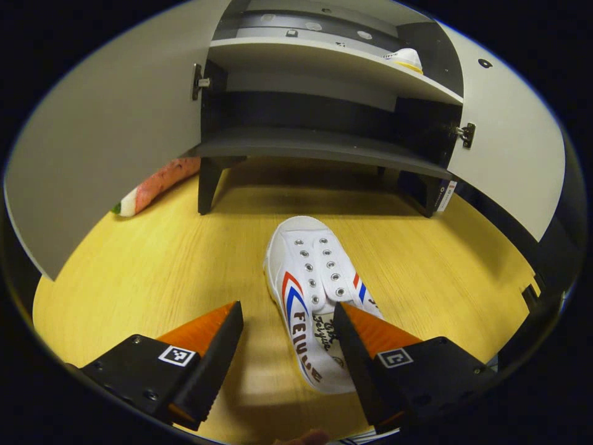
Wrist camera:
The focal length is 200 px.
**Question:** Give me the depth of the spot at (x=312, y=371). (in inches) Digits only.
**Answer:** 3.7

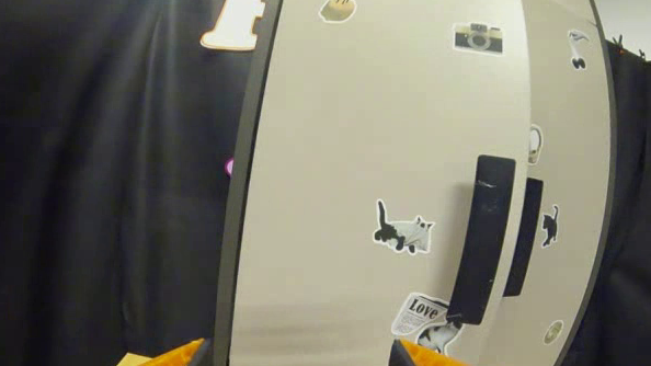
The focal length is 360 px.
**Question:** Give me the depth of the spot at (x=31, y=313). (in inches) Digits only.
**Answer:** 14.5

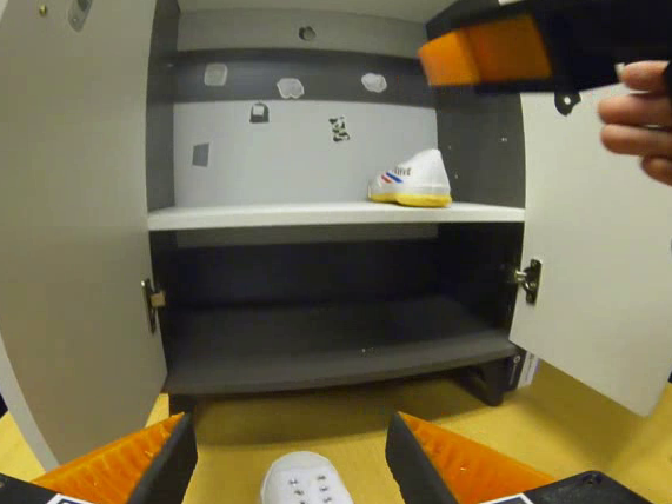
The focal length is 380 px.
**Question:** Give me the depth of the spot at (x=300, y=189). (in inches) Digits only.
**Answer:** 25.2

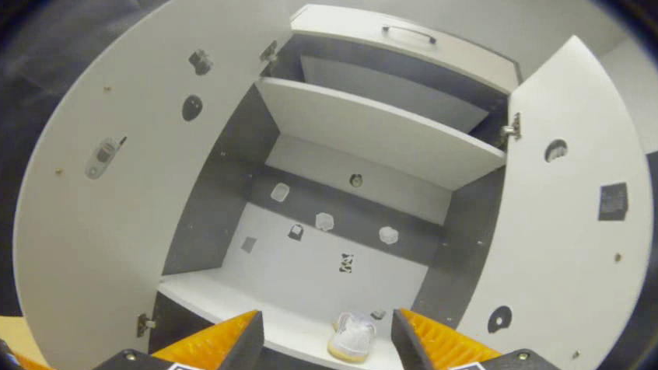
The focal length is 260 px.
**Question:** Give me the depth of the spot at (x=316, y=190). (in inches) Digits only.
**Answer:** 25.8

